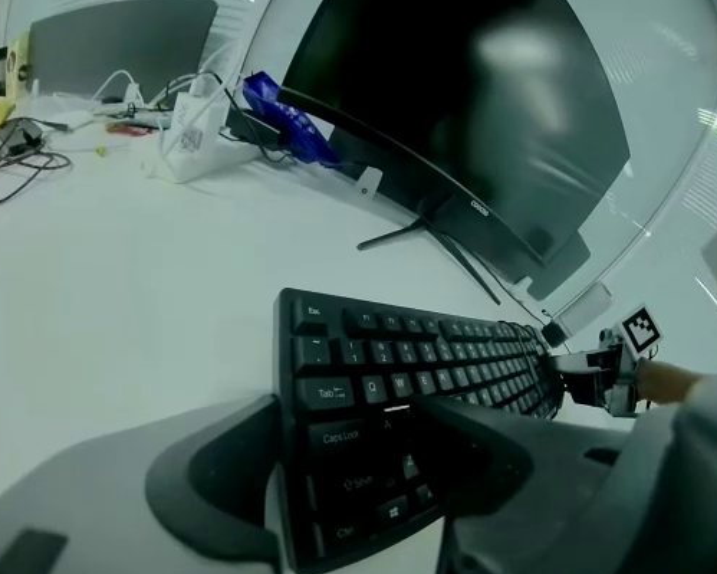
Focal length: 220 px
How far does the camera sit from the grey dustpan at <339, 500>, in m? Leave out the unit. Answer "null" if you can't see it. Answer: null
